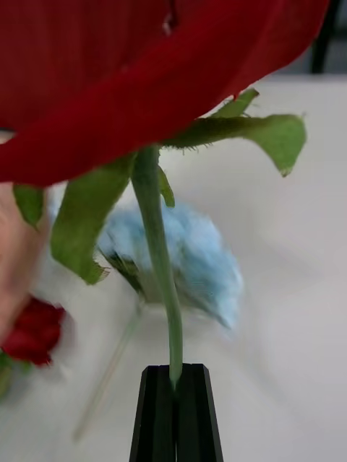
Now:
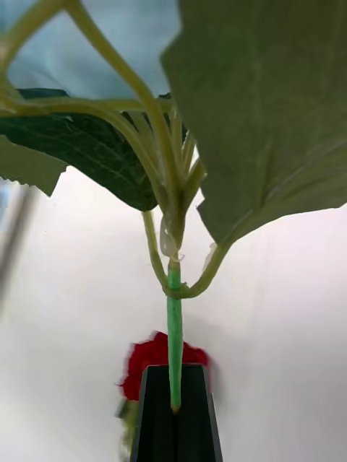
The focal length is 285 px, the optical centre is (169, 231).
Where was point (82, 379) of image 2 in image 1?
out of view
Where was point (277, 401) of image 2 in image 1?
[112, 339]
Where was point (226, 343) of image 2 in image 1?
[81, 301]
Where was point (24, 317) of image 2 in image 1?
out of view
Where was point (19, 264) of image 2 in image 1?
out of view
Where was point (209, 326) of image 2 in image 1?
[70, 289]
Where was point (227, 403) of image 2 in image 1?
[76, 346]
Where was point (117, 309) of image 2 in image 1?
out of view
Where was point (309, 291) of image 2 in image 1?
hidden
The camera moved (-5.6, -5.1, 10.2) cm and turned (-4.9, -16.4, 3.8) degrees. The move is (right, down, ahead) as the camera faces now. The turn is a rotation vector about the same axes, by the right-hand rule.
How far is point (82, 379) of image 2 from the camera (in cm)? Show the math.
Match in image 1: out of view, so can't triangulate
Depth: about 37.0 cm
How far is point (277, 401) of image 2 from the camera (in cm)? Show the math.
Match in image 1: (112, 339)
Lens distortion: small
With the camera's turn undone = (112, 339) rotated by (4.9, 16.4, -3.8) degrees = (201, 311)
Disparity in y = 311 - 401 = -90 px
Pixels from centre = 311 - 231 = 80 px
Depth = (focal length * move down - pixels from centre * move ahead) / disparity = (285 * (-5.1) - 80 * 10.2) / (-90) = (-1453.5 - 816) / (-90) = -2269.5 / (-90) = 25.2 cm
